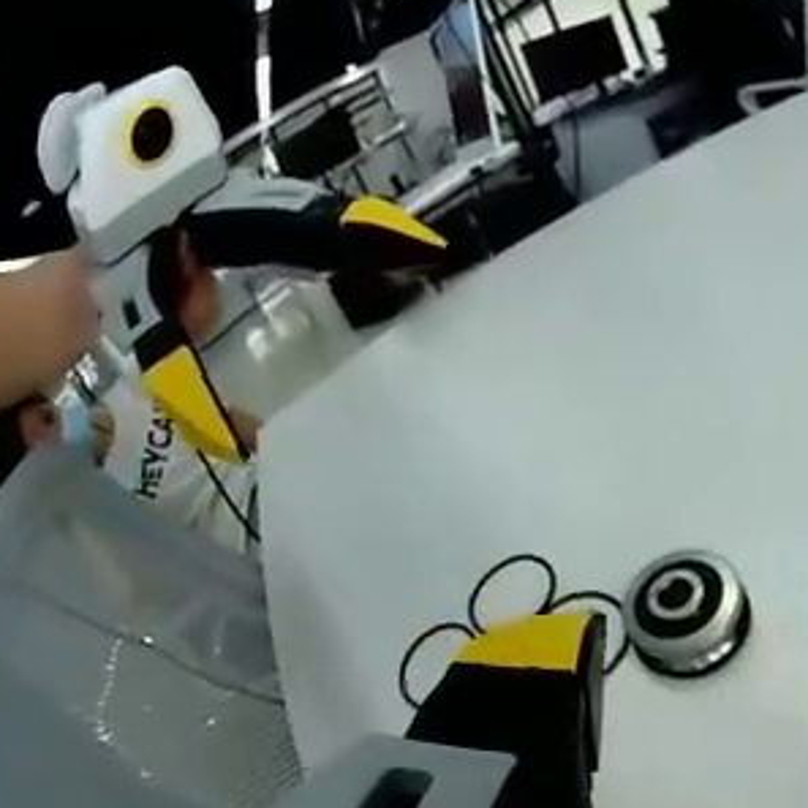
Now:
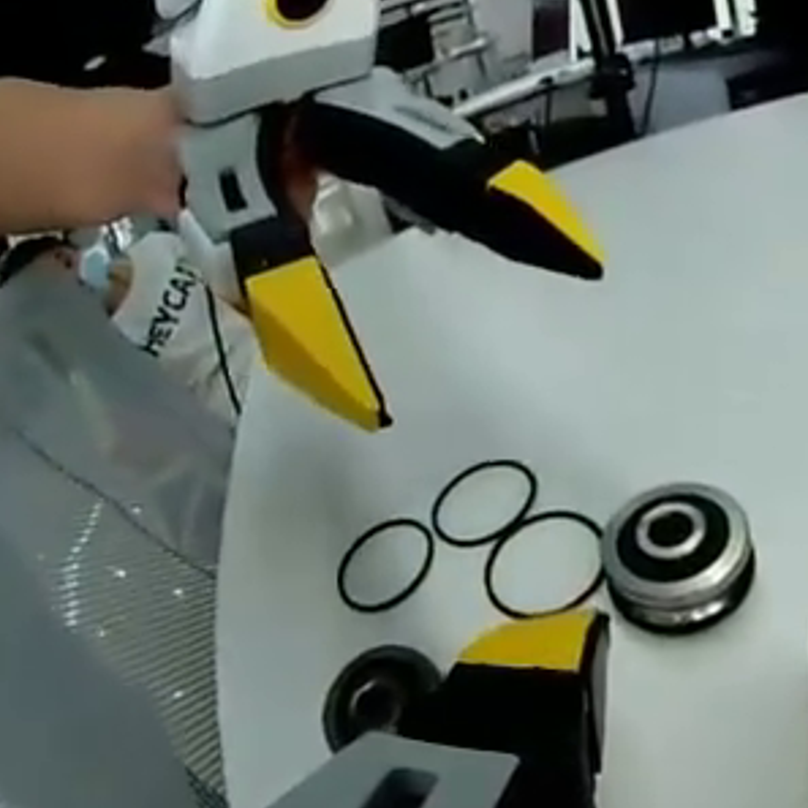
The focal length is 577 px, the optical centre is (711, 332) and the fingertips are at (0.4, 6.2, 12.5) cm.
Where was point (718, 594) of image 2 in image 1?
[722, 638]
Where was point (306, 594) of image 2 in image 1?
[375, 704]
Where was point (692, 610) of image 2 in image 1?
[701, 656]
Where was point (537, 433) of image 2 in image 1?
[531, 518]
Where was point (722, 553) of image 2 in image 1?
[720, 605]
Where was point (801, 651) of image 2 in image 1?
[802, 676]
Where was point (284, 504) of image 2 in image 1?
[330, 627]
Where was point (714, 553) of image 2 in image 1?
[714, 607]
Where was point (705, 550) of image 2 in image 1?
[707, 606]
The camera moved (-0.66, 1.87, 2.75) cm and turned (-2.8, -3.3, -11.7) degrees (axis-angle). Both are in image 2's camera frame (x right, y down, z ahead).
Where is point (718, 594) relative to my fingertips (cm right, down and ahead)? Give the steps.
Match in image 1: (722, 638)
Lens distortion: too large to triangulate
Estimated depth: about 13.9 cm
Right of the camera: about 0.2 cm
Down from the camera: about 6.8 cm
Offset = (right, down, depth) - fingertips = (0.2, 6.8, 13.9) - (0.4, 6.2, 12.5) = (-0.2, 0.6, 1.4) cm
Between the fingers? maybe
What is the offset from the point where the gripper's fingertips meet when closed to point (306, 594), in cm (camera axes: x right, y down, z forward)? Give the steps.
Match in image 1: (375, 704)
Lens distortion: too large to triangulate
Estimated depth: about 16.0 cm
Right of the camera: about -15.2 cm
Down from the camera: about 9.8 cm
Offset = (right, down, depth) - fingertips = (-15.2, 9.8, 16.0) - (0.4, 6.2, 12.5) = (-15.6, 3.6, 3.5) cm
Between the fingers? no
